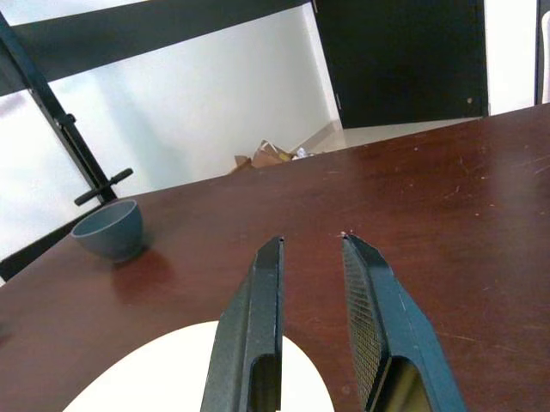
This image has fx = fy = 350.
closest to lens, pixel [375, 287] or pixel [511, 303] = pixel [375, 287]
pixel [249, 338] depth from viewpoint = 7cm
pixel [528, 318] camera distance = 22cm
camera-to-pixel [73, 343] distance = 37cm
